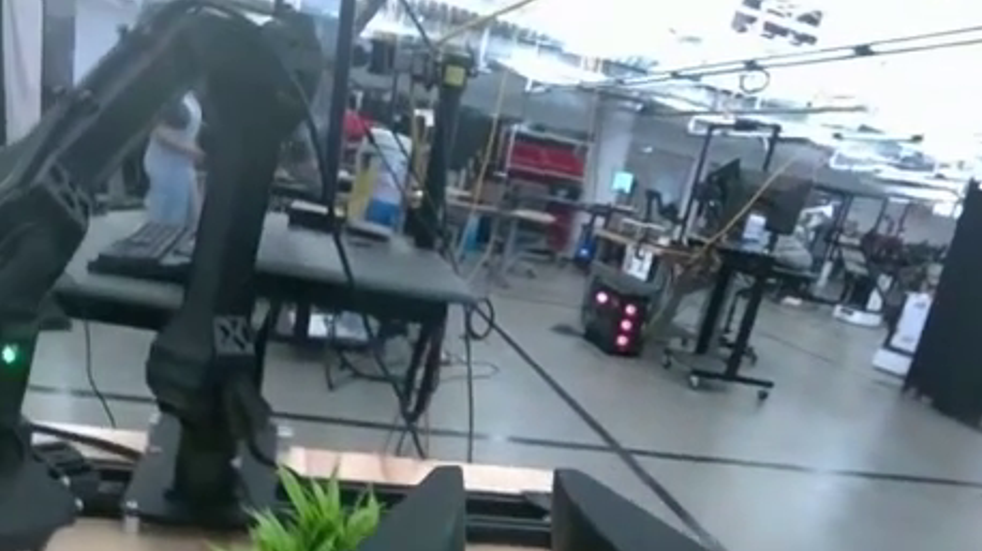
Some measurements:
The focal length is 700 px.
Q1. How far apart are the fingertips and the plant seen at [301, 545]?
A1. about 29.0 cm

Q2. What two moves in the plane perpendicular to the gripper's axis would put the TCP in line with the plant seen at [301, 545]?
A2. left 8.6 cm / down 16.2 cm

